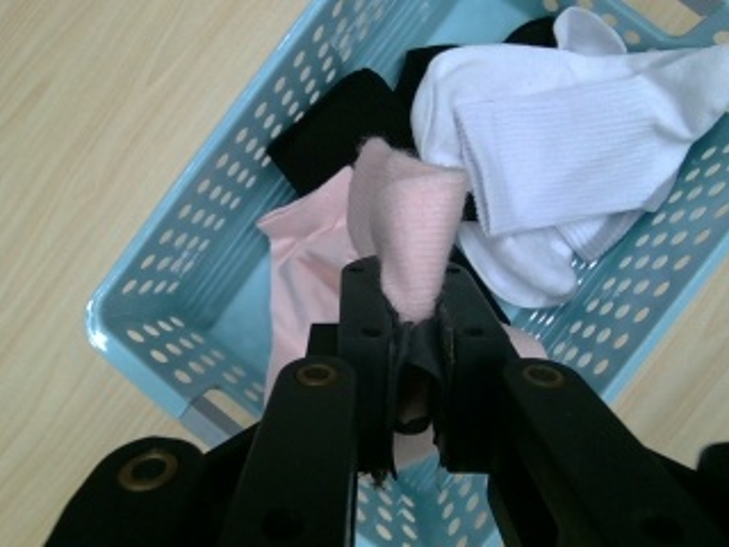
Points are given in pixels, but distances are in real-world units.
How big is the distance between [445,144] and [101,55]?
224 mm

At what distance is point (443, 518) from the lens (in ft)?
0.856

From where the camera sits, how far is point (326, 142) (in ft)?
0.877

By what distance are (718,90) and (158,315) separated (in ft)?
1.003

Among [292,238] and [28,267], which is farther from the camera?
[28,267]

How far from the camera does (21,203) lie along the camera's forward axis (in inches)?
12.14

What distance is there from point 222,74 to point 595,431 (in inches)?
12.07

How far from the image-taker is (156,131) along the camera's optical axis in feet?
1.004

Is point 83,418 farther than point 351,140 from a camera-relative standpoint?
Yes

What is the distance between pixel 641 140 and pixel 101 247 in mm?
318

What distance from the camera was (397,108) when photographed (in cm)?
26.8

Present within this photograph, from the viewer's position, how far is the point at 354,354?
8.1 cm

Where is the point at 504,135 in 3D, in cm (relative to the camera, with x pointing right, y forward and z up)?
(7.5, 26.6, 7.4)

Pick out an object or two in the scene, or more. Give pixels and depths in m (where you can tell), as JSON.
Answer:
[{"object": "black cloth", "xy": [331, 126], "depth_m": 0.268}, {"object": "white sock", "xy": [568, 126], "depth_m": 0.261}, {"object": "pink sock", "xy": [399, 235]}]

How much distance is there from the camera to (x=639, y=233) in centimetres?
28.3

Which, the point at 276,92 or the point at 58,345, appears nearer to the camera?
the point at 276,92

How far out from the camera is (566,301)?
0.970ft

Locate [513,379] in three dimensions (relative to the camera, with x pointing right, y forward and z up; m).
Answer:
(0.022, 0.072, -0.015)
